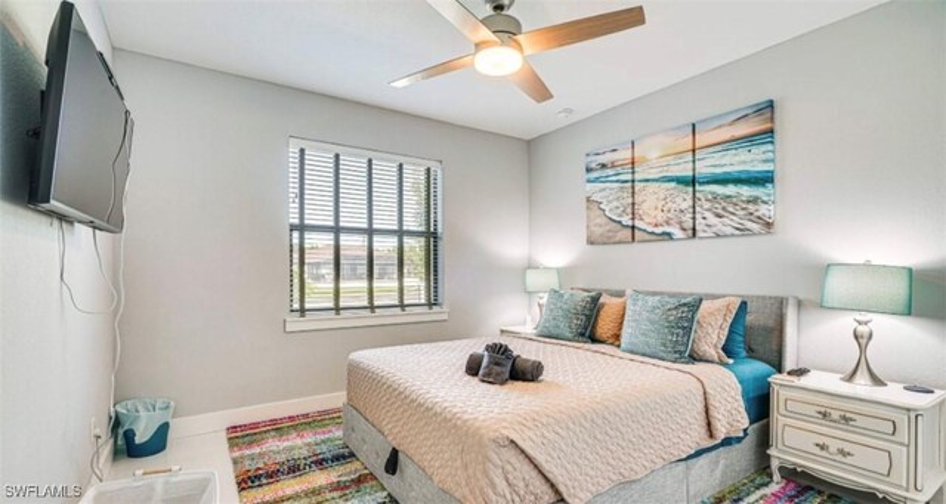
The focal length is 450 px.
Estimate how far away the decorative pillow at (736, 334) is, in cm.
281.2
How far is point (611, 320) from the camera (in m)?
3.332
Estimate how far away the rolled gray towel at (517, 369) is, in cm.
221.5
